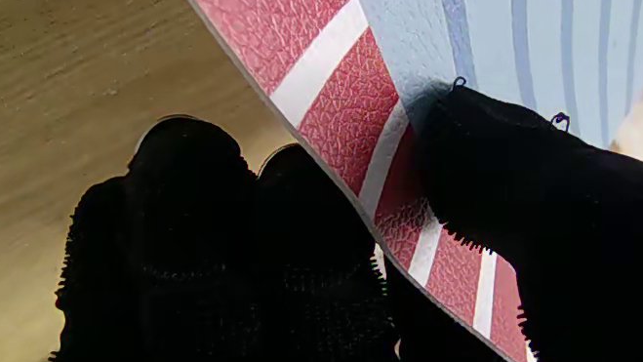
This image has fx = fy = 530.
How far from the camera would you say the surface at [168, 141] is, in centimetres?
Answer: The range from the camera to the surface at [168, 141] is 10.2 centimetres.
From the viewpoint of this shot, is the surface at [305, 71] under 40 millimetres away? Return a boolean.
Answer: false
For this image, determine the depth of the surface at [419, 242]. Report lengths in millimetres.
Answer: Measured from the camera, the surface at [419, 242] is 107 millimetres away.
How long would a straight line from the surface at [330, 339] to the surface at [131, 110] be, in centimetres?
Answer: A straight line from the surface at [330, 339] to the surface at [131, 110] would be 8.8 centimetres long.
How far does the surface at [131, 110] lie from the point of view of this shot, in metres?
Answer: Along the camera's viewing axis, the surface at [131, 110] is 0.144 metres out.
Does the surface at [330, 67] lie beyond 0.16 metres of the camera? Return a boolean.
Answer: false
